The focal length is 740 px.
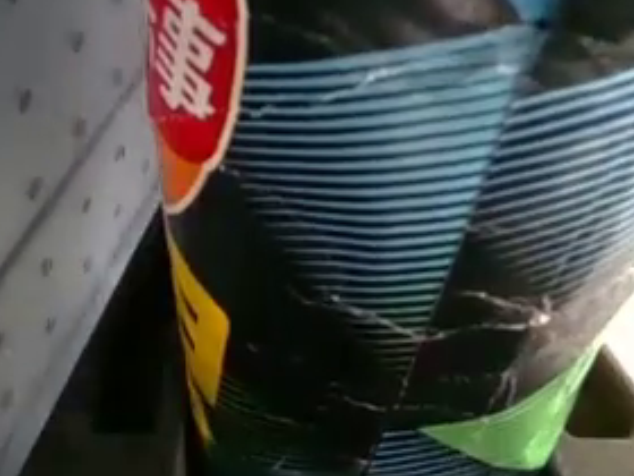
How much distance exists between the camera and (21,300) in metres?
0.163

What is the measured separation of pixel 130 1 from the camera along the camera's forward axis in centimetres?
18.1

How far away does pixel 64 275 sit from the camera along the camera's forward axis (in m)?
0.188

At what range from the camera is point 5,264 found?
0.490 feet

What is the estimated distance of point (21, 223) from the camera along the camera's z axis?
0.151 m

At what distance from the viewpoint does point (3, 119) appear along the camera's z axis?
5.13 inches
